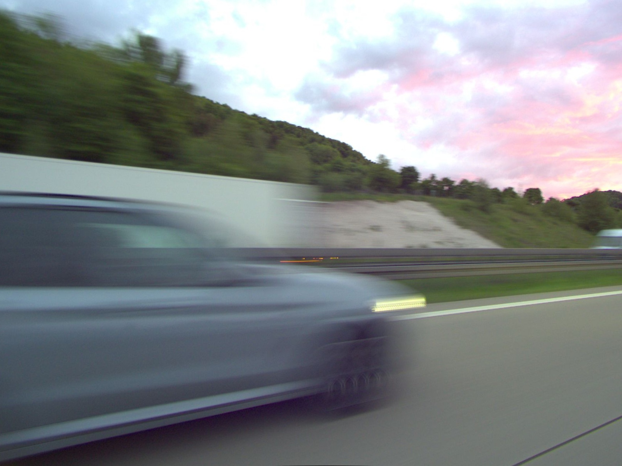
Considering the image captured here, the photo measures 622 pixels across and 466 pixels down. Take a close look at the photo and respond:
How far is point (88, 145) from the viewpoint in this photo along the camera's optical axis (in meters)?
38.5

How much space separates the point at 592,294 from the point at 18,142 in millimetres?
46341

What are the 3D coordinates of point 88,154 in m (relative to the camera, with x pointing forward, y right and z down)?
(38.28, -21.52, -7.36)

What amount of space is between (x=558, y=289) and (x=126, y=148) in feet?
123

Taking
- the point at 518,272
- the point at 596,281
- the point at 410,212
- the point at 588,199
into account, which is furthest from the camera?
the point at 588,199

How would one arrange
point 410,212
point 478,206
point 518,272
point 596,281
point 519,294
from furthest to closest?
point 478,206 > point 410,212 > point 596,281 > point 518,272 > point 519,294

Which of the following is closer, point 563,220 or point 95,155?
point 95,155

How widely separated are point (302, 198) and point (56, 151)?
2898 centimetres

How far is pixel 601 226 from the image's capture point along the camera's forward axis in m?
73.8

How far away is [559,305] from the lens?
338 inches

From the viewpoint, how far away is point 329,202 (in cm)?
1818

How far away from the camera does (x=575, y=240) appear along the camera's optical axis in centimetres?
6524

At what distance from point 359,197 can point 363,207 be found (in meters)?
4.10

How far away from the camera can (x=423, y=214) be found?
2342 inches

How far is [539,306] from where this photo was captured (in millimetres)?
8404

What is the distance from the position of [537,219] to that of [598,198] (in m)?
16.3

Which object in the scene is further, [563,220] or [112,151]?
[563,220]

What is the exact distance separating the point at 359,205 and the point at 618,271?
4199 centimetres

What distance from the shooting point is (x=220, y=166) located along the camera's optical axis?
1678 inches

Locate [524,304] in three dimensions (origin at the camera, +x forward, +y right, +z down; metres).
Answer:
(8.53, 4.89, 1.58)

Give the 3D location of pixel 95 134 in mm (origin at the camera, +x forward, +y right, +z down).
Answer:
(38341, -20932, -9175)

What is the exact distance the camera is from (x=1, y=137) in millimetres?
35954

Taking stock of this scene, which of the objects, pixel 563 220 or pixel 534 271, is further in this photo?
pixel 563 220
